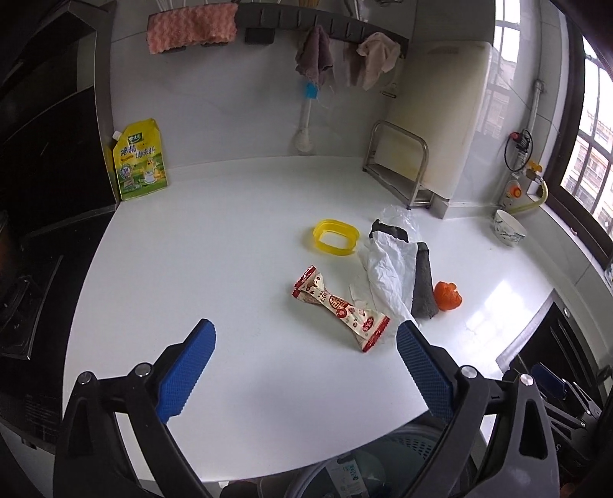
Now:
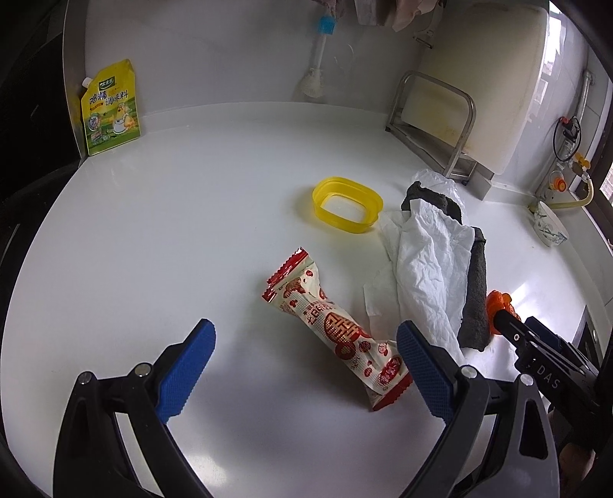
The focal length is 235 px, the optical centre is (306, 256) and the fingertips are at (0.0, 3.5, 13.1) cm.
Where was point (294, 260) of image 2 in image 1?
[308, 272]
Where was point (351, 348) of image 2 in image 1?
[344, 312]
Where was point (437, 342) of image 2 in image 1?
[393, 308]
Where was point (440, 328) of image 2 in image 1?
[394, 301]
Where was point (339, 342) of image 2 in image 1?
[337, 309]
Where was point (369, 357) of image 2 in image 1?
[355, 316]
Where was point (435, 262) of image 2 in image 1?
[391, 266]
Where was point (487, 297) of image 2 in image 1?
[434, 285]
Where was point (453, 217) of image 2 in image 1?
[401, 238]
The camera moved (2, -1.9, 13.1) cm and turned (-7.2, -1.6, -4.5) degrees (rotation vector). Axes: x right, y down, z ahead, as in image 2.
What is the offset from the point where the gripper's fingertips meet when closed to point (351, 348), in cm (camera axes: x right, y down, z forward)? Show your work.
Match in image 1: (344, 312)
Lens distortion: small
With the camera's turn undone = (344, 312) rotated by (7.2, 1.6, 4.5) degrees = (347, 285)
Parallax in y = 285 - 348 = -63 px
Pixels from centre = 285 - 256 = 29 px
Depth = (focal length × move down - pixels from centre × move ahead) / parallax = (235 × (-1.9) - 29 × 13.1) / (-63) = (-446.5 - 379.9) / (-63) = -826.4 / (-63) = 13.1 cm
Right of the camera ≈ 2.7 cm
Down from the camera ≈ 5.5 cm
Offset = (right, down, depth) - fingertips = (2.7, 5.5, 13.1) - (0.0, 3.5, 13.1) = (2.7, 2.0, 0.0) cm
Between the fingers? no
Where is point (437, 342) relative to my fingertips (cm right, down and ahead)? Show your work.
Match in image 1: (393, 308)
Lens distortion: too large to triangulate
Estimated depth ≈ 12.8 cm
Right of the camera ≈ 8.4 cm
Down from the camera ≈ 5.5 cm
Offset = (right, down, depth) - fingertips = (8.4, 5.5, 12.8) - (0.0, 3.5, 13.1) = (8.4, 2.0, -0.3) cm
Between the fingers? no
